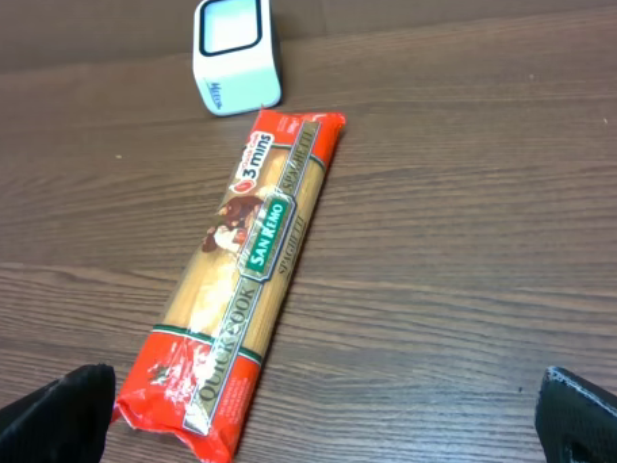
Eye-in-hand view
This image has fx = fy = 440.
What is the Euclidean distance between the surface at <249, 410> and the surface at <104, 137>?
A) 404 millimeters
B) 617 millimeters
A)
I need to know: is the surface at <273, 183> nearer the camera than the surface at <249, 410> is?
A) No
B) Yes
A)
depth of the surface at <104, 137>
A) 542 millimeters
B) 371 millimeters
A)
farther from camera: the surface at <616, 370> or the surface at <257, 169>?
A) the surface at <616, 370>
B) the surface at <257, 169>
B)
